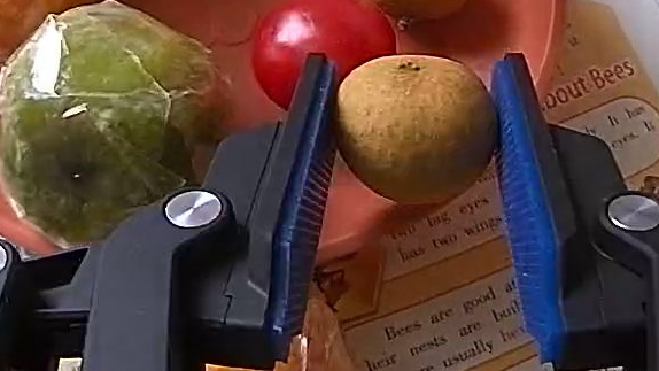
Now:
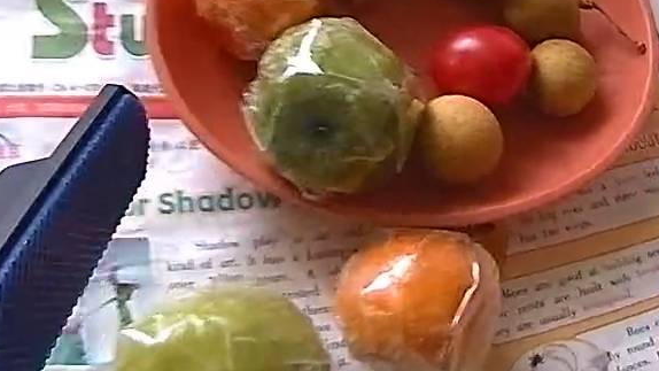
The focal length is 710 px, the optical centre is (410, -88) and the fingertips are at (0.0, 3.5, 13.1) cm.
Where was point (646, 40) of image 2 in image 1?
out of view
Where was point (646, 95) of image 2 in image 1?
[554, 29]
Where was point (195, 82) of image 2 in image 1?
out of view
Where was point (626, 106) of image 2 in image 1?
[529, 45]
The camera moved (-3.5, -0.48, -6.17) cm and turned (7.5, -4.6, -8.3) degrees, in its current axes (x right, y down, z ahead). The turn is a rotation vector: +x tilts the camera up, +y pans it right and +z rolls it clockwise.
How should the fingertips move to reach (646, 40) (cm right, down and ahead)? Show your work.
In image 1: out of view, so can't triangulate
Depth by eye ~ 21.6 cm
Right of the camera ~ 7.6 cm
Down from the camera ~ 4.1 cm
Offset = (right, down, depth) - fingertips = (7.6, 4.1, 21.6) - (0.0, 3.5, 13.1) = (7.6, 0.6, 8.5) cm
Would closing now pinch that exact spot? no
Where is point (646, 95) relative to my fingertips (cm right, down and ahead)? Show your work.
In image 1: (554, 29)
Lens distortion: too large to triangulate
Depth by eye ~ 20.2 cm
Right of the camera ~ 7.2 cm
Down from the camera ~ 5.6 cm
Offset = (right, down, depth) - fingertips = (7.2, 5.6, 20.2) - (0.0, 3.5, 13.1) = (7.2, 2.1, 7.1) cm
Would closing now pinch that exact spot? no
